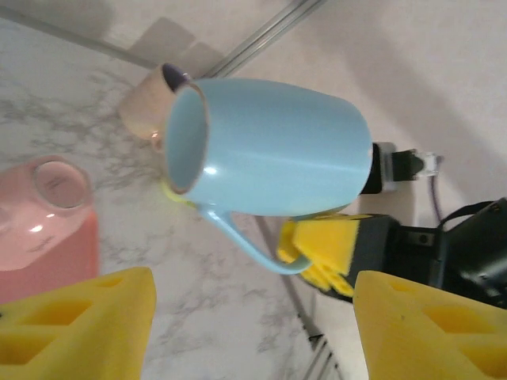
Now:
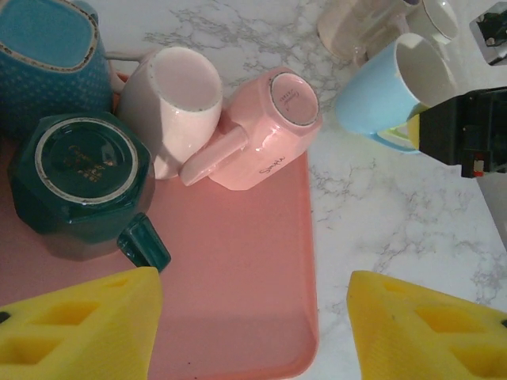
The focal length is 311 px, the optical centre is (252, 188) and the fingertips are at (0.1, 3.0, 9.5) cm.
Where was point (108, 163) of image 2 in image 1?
out of view
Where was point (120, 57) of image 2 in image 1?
out of view
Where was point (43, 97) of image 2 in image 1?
out of view
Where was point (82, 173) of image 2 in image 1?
out of view
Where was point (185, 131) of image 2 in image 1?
out of view
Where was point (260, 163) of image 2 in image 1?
[27, 243]
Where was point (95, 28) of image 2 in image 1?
out of view
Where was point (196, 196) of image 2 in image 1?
out of view
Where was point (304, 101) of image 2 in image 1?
[71, 186]
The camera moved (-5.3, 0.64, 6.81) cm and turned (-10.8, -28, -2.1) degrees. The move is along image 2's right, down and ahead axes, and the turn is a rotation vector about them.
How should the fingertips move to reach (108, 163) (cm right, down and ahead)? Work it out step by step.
Match in image 1: out of view, so can't triangulate
Depth ≈ 16.1 cm
Right of the camera = (x - centre x) × depth / focal length = (108 - 252) × 16.1 / 311 = -7.5 cm
Down from the camera = (y - centre y) × depth / focal length = (163 - 188) × 16.1 / 311 = -1.3 cm
Offset = (right, down, depth) - fingertips = (-7.5, -1.3, 16.1) - (0.1, 3.0, 9.5) = (-7.6, -4.3, 6.6) cm
Would closing now pinch that exact spot? no
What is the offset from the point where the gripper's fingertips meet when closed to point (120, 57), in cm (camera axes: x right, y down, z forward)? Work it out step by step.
Match in image 1: out of view, so can't triangulate
Depth ≈ 23.4 cm
Right of the camera ≈ -10.1 cm
Down from the camera ≈ -10.0 cm
Offset = (right, down, depth) - fingertips = (-10.1, -10.0, 23.4) - (0.1, 3.0, 9.5) = (-10.2, -13.0, 13.9) cm
Would closing now pinch that exact spot? no
